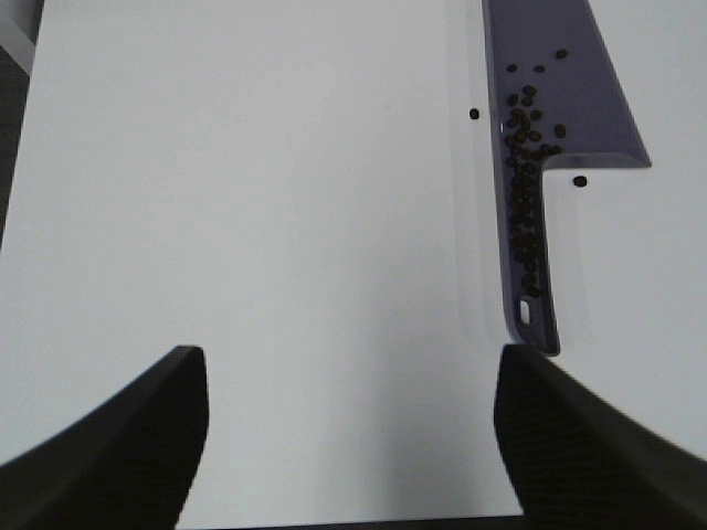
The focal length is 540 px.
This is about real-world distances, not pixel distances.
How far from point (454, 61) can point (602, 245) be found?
0.181 meters

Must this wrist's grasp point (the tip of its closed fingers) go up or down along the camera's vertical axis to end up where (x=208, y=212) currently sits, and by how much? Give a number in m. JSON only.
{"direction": "up", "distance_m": 0.053}

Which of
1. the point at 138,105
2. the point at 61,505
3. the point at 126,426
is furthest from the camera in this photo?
the point at 138,105

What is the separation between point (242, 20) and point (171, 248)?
0.199m

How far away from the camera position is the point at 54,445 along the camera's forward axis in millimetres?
79

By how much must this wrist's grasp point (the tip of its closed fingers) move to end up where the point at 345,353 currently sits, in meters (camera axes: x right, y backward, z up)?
(-0.004, -0.252, -0.046)

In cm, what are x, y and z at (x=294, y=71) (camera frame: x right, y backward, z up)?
(-4.6, -43.7, 13.6)

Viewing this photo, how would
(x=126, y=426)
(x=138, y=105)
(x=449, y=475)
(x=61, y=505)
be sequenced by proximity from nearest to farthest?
(x=61, y=505) → (x=126, y=426) → (x=449, y=475) → (x=138, y=105)

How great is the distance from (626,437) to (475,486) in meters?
0.294

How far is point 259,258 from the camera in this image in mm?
394

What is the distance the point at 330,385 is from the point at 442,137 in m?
0.202

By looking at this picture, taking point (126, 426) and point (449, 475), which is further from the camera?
point (449, 475)

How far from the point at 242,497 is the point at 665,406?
278 millimetres

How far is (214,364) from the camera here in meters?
0.374

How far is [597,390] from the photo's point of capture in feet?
1.183

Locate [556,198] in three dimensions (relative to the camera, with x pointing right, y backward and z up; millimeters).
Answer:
(150, -401, 31)

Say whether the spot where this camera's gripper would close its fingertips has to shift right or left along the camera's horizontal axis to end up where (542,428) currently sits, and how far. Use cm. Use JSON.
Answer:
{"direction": "right", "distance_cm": 3.4}

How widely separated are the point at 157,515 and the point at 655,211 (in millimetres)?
398

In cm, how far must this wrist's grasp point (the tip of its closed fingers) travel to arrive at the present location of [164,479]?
4.2

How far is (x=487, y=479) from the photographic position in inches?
13.65

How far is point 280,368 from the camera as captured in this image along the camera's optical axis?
37.1 cm

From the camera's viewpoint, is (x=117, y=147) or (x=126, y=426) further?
(x=117, y=147)

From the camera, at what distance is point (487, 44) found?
0.434 metres

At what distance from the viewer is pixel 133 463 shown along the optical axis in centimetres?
8.3

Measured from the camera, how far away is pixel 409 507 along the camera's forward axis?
0.343 meters

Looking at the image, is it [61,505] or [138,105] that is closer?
[61,505]

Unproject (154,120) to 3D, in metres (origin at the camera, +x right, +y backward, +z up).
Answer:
(-0.154, -0.429, 0.094)
